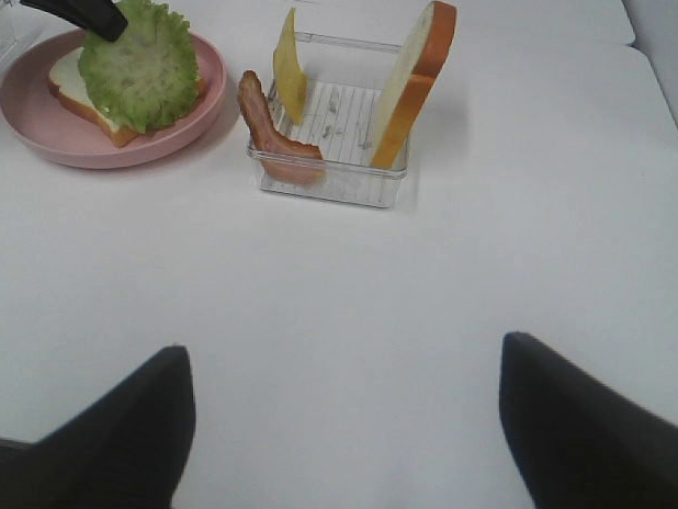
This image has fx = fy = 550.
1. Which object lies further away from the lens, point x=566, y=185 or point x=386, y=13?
point x=386, y=13
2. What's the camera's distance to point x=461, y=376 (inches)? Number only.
15.0
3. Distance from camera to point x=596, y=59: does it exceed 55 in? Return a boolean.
False
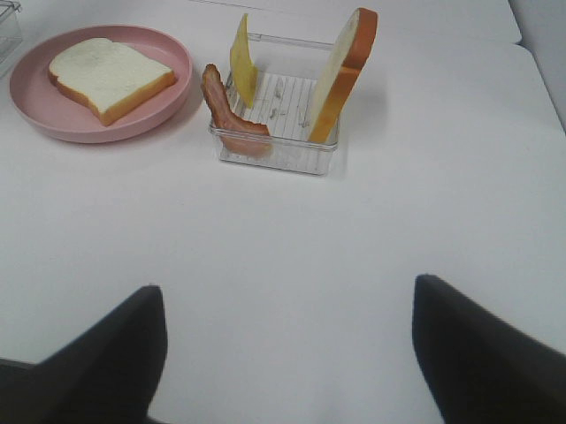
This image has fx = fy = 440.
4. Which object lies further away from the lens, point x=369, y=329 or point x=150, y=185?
point x=150, y=185
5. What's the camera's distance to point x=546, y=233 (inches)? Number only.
17.4
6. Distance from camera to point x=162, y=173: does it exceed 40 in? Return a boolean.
False
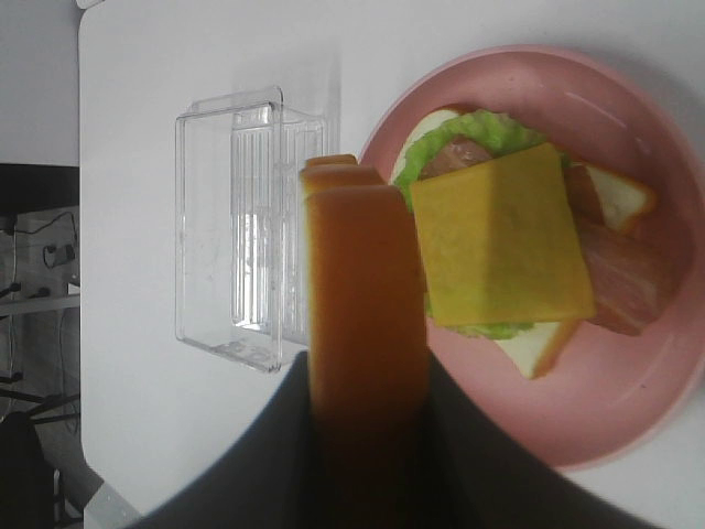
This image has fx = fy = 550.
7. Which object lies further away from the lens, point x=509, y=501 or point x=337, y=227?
point x=337, y=227
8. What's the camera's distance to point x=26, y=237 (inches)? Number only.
125.4
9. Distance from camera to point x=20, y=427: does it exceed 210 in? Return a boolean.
False
